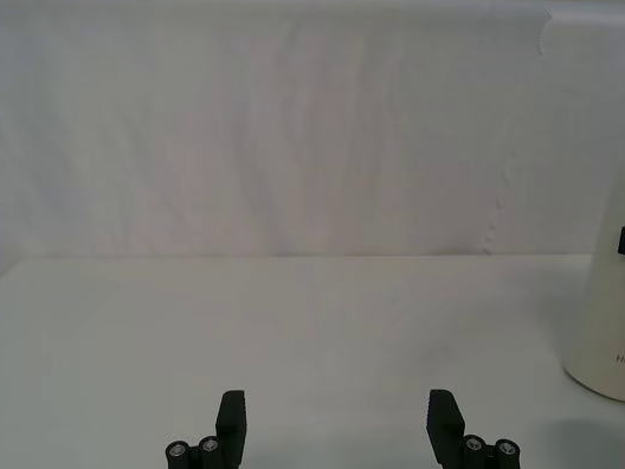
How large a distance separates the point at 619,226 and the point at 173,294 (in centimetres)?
41.9

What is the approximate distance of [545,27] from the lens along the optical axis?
0.513 meters

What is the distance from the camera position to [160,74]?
500mm

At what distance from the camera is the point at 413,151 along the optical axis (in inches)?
22.18

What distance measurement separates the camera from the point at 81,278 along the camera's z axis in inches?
21.03

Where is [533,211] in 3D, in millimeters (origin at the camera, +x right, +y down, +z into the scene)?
(288, -30, 612)

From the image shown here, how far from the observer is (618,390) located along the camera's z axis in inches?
14.60

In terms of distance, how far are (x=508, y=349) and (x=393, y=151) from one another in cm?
25.7

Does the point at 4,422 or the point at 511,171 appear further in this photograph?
the point at 511,171

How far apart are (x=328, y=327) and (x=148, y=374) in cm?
17.2

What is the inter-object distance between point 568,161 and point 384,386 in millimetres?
393

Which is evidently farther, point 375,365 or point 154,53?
point 154,53

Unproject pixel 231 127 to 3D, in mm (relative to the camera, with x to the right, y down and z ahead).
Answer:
(-92, -121, 533)

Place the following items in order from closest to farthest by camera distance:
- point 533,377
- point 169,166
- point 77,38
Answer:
1. point 533,377
2. point 77,38
3. point 169,166

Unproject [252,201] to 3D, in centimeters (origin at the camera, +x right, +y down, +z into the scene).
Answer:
(-7.3, -3.9, 57.4)

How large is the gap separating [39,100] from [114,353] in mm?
291

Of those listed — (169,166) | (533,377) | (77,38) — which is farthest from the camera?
(169,166)

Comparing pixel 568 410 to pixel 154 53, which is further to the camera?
pixel 154 53

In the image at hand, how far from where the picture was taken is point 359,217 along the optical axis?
59.5cm

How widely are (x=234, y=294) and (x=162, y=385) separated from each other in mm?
154

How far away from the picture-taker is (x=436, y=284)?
552 mm

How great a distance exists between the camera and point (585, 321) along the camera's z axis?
0.384m

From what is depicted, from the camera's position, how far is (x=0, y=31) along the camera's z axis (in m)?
0.467
